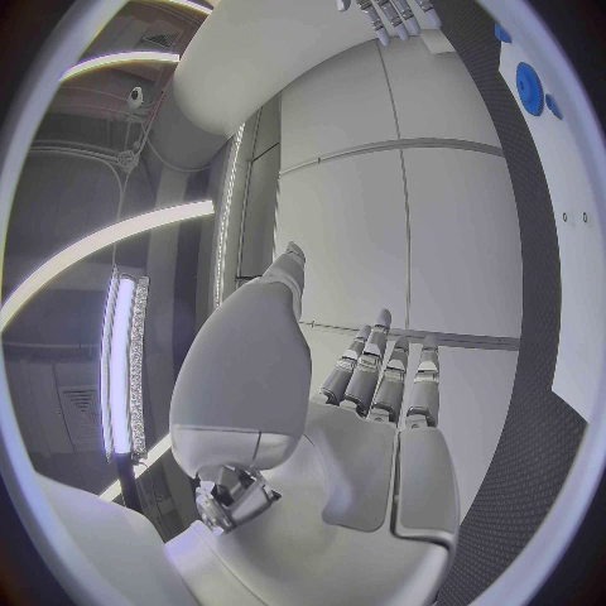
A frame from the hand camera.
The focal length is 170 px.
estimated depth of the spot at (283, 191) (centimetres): 108.9
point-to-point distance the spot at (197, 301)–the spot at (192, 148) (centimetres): 124.7
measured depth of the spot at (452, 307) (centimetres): 59.0
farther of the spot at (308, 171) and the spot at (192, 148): spot at (192, 148)
